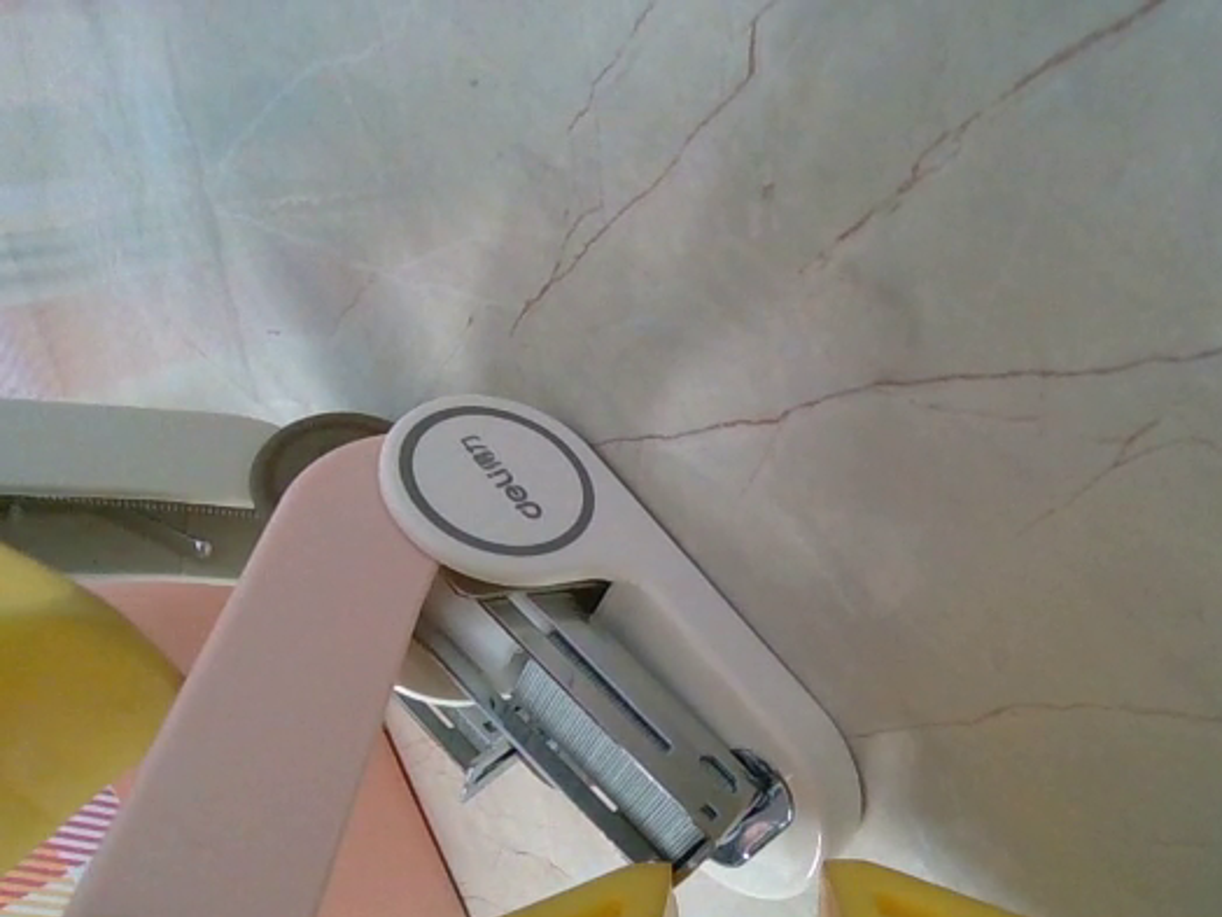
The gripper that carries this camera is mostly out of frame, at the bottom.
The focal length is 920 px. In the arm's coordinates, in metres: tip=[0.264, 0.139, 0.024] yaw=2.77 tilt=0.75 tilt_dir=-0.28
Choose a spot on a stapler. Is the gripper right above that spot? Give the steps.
Stapler: pixel (504, 493)
Spot straight below the gripper: (819, 846)
Offset right in the picture ≈ -0.039 m
Offset up in the picture ≈ 0.033 m
Picture right, in the arm's axes = (cos(yaw), sin(yaw)) = (cos(2.77), sin(2.77)) = (-0.932, 0.363)
Picture up, in the arm's axes = (-sin(yaw), cos(yaw)) = (-0.363, -0.932)
Move = offset right × picture right + offset up × picture up = -0.039 × (-0.932, 0.363) + 0.033 × (-0.363, -0.932) = (0.024, -0.045) m
New position = tip + move = (0.264, 0.139) + (0.024, -0.045) = (0.288, 0.094) m
Distance to move = √(0.024² + (-0.045)²) = 0.051 m
Lined up (within 0.02 m)? 0.051 ≥ 0.02, so no
